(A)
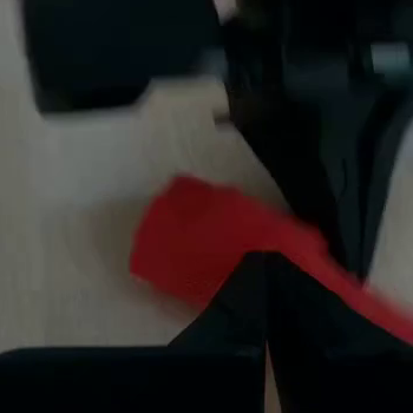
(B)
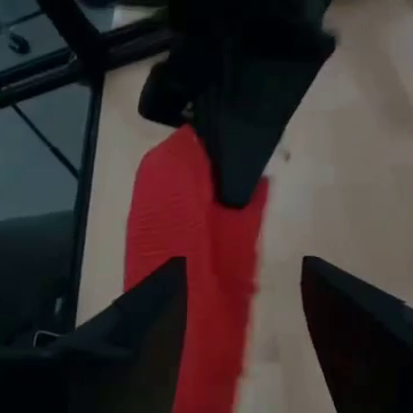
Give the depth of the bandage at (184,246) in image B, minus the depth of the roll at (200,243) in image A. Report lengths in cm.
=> 2.3 cm
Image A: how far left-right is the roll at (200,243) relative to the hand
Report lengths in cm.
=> left 1.9 cm
